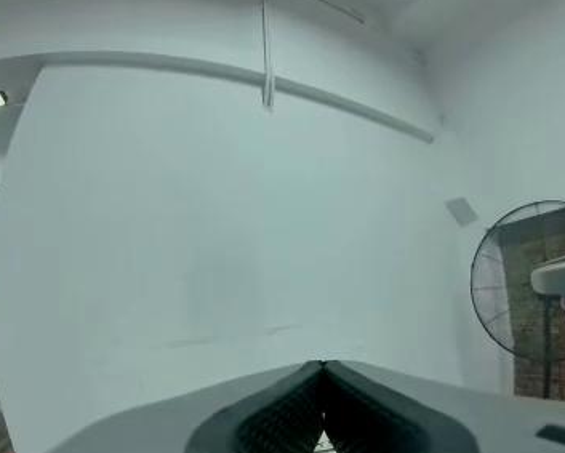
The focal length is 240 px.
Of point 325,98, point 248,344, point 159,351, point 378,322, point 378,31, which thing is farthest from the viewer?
point 378,31

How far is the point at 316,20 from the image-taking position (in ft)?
4.324

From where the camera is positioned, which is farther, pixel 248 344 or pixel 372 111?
pixel 372 111

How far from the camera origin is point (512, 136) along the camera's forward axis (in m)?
1.103

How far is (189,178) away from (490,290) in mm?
1664

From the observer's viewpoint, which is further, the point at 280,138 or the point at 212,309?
the point at 280,138

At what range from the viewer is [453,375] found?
108.2 centimetres

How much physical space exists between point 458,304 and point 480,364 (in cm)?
49.8

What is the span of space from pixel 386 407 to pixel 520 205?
1.739m

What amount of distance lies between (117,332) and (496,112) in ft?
7.589

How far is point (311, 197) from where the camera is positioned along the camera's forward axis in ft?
3.365

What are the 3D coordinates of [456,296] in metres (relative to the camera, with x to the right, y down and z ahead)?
(1.094, 0.440, 1.247)

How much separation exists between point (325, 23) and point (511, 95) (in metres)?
1.339

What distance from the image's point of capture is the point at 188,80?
95.2cm

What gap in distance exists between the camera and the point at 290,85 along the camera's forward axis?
111.1cm

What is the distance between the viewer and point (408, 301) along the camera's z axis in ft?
3.551

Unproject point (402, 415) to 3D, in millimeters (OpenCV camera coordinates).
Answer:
(34, 56, 53)

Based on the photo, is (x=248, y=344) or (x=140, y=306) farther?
(x=248, y=344)

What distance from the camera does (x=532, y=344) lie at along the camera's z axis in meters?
0.834

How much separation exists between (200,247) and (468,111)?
1.957 meters

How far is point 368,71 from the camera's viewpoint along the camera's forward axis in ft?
4.469

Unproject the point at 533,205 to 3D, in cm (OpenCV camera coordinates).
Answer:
(113.9, -12.0, 76.2)

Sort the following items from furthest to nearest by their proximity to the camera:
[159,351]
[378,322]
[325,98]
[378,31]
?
[378,31] > [325,98] > [378,322] > [159,351]
